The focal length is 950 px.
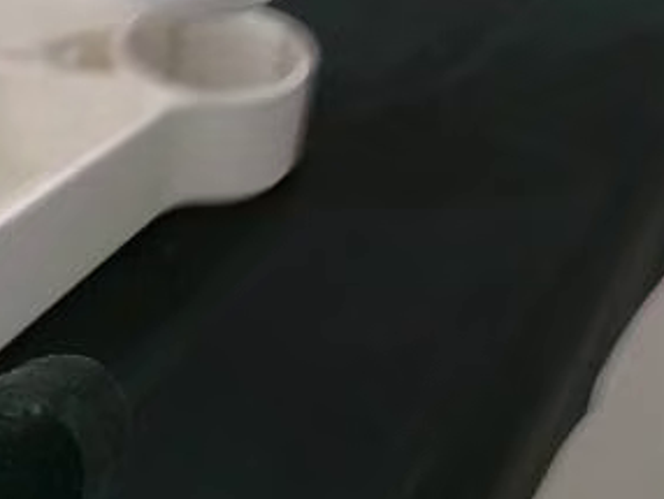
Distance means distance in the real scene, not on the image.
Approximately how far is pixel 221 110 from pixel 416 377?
0.320 feet

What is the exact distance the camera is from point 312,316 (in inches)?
11.16

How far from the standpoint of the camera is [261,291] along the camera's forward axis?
0.944 ft

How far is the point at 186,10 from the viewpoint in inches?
10.30

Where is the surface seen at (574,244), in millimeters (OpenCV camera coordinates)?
(85, -1, 329)

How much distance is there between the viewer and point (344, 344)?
0.277 metres

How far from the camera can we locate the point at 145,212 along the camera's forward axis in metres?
0.287

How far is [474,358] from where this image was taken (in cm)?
28.1

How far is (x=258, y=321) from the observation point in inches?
10.98

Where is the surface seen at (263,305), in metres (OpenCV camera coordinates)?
(-0.020, 0.017, 0.284)

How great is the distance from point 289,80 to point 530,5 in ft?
0.659

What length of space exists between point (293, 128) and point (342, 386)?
0.091m

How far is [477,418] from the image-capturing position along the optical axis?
26.7 centimetres

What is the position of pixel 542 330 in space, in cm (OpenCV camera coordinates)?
(6.7, 2.6, 29.9)

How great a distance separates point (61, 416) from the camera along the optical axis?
0.086 meters

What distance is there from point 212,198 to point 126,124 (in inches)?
1.51
